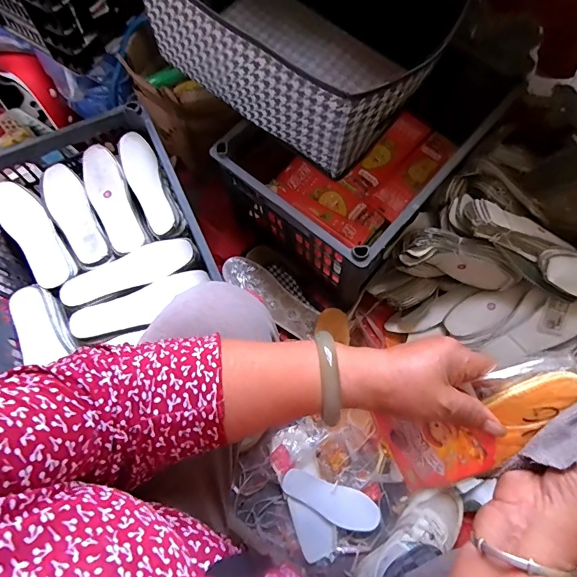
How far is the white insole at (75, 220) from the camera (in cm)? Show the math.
Edge pixels: (52, 165), (95, 265)
True size ≈ 19.4 cm
Size in the image = √((95 − 52)² + (265 − 165)²) = 109 px
Focal length ≈ 410 px
Distance = focal length × true size / size in the image = 410 × 19.4 / 109 = 73.0 cm
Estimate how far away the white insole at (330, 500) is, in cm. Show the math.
Edge pixels: (281, 485), (380, 520)
True size ≈ 18.8 cm
Size in the image = √((380 − 281)² + (520 − 485)²) = 105 px
Distance = focal length × true size / size in the image = 410 × 18.8 / 105 = 73.4 cm
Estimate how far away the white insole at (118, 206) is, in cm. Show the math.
Edge pixels: (90, 146), (130, 252)
True size ≈ 20.5 cm
Size in the image = √((130 − 90)² + (252 − 146)²) = 113 px
Distance = focal length × true size / size in the image = 410 × 20.5 / 113 = 74.4 cm
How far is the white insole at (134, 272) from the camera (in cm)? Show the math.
Edge pixels: (60, 301), (194, 245)
True size ≈ 24.3 cm
Size in the image = √((194 − 60)² + (301 − 245)²) = 145 px
Distance = focal length × true size / size in the image = 410 × 24.3 / 145 = 68.7 cm
